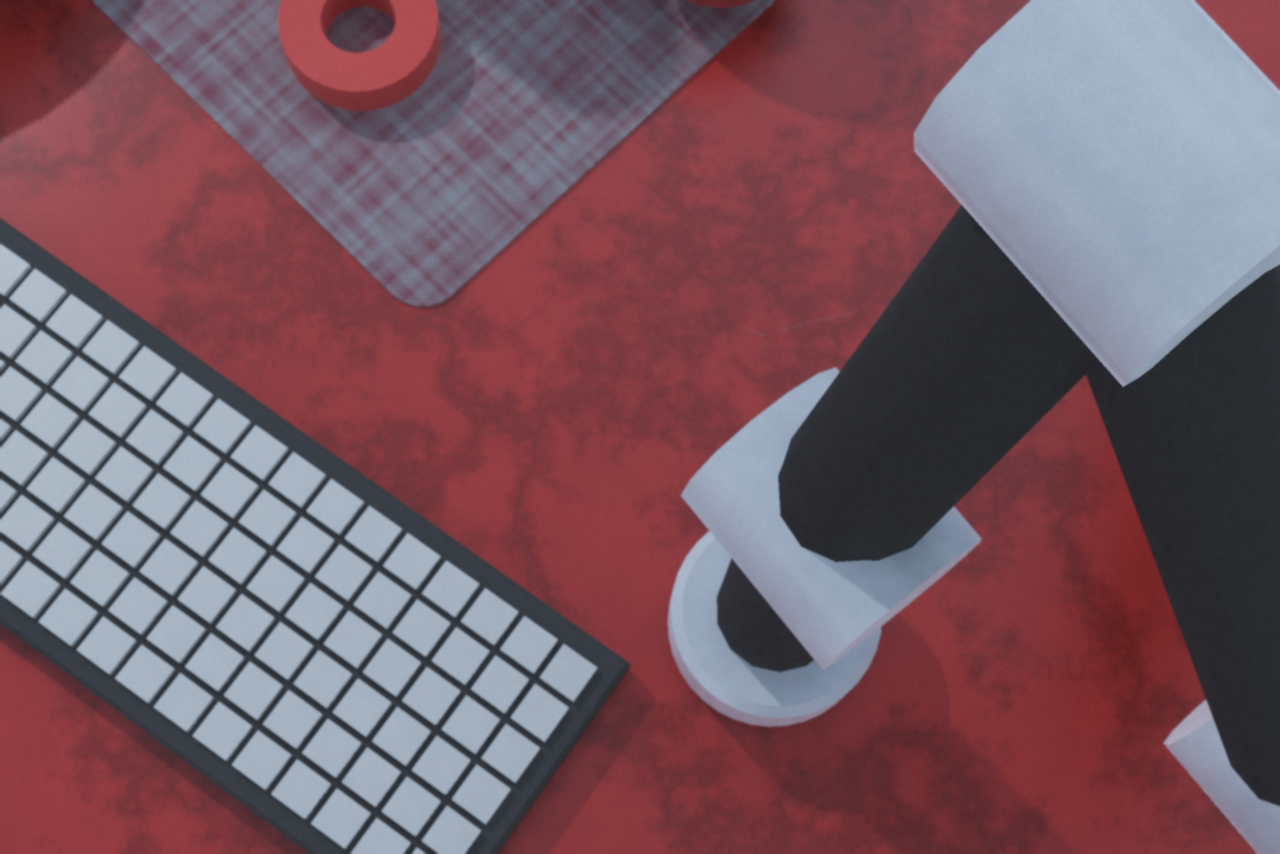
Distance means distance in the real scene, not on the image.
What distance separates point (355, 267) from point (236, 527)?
12.3 cm

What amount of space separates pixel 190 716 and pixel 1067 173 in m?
0.47

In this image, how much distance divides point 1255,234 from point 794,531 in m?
0.21

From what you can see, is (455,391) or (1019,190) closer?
(1019,190)

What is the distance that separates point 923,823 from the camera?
74.1 centimetres

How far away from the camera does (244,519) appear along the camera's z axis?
0.75 meters

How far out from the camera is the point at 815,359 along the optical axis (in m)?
0.79

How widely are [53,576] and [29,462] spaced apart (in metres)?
0.05

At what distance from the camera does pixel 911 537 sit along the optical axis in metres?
0.53

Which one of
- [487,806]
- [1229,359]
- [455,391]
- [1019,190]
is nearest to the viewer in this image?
[1019,190]

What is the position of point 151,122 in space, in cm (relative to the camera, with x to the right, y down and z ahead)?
(-20.9, -13.0, 81.0)

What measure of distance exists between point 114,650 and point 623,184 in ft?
0.93

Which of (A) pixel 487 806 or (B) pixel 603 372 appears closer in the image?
(A) pixel 487 806

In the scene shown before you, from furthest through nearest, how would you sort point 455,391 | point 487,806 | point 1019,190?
point 455,391
point 487,806
point 1019,190

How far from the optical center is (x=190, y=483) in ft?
2.46

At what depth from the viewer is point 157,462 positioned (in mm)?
753

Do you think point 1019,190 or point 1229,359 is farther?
point 1229,359

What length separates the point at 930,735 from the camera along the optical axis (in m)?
0.75

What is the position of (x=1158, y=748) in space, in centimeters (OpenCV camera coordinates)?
(20.6, 12.8, 75.1)

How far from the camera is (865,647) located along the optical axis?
723 mm

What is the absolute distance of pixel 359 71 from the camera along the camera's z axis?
797 mm

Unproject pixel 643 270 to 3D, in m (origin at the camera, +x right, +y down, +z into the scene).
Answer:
(0.001, -0.066, 0.799)

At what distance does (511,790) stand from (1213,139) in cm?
44.1
